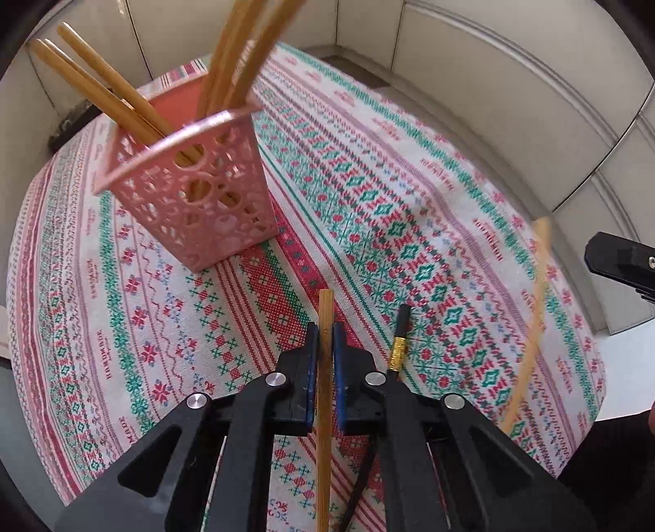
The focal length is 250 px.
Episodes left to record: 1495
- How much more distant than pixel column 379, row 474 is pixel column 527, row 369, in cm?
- 2.1 cm
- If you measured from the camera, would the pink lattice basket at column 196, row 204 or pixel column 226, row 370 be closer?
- the pink lattice basket at column 196, row 204
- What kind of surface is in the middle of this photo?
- It is a surface covered with a patterned cloth in red, pink, green and white.
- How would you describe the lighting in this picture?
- The scene is lit fairly softly and evenly, and the details are easy to see.
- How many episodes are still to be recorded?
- There are 1495 episodes left to record.
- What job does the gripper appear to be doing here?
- Putting chopsticks into a basket
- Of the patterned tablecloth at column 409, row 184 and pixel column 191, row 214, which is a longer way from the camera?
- the patterned tablecloth at column 409, row 184
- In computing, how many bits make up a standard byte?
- Eight bits
